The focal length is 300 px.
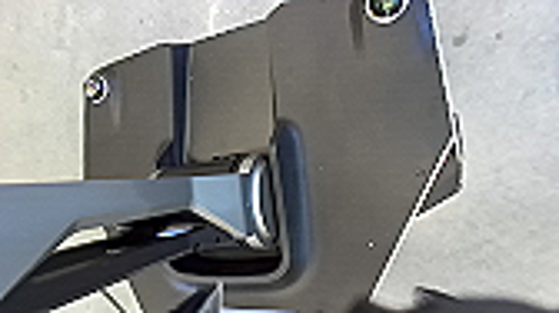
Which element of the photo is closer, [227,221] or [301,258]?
[227,221]

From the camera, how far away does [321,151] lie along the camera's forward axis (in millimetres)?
416

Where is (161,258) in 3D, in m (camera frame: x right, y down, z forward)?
(-0.103, 0.090, 0.265)

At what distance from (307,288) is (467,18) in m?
0.601

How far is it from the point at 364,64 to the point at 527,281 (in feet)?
1.742

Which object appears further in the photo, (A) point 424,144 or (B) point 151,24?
(B) point 151,24

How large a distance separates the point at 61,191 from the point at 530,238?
726mm

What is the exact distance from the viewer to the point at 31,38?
1.045 meters

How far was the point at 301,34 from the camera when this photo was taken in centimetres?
44.6

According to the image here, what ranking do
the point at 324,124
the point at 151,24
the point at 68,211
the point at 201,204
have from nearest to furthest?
the point at 68,211
the point at 201,204
the point at 324,124
the point at 151,24

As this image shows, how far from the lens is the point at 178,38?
0.839 m

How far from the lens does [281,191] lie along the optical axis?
1.331 ft

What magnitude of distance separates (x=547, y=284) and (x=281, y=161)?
56.8cm

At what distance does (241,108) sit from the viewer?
1.713 ft

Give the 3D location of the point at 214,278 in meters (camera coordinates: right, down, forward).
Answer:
(-0.092, 0.175, 0.430)

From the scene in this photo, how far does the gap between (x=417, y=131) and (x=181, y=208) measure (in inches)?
11.69

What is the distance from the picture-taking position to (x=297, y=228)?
0.408 meters

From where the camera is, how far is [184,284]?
464mm

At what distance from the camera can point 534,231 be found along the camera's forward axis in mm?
561

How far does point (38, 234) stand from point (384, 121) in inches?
14.48

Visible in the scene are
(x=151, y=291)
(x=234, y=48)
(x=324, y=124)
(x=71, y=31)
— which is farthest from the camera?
(x=71, y=31)

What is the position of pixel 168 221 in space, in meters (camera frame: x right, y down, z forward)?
(-0.110, 0.065, 0.300)
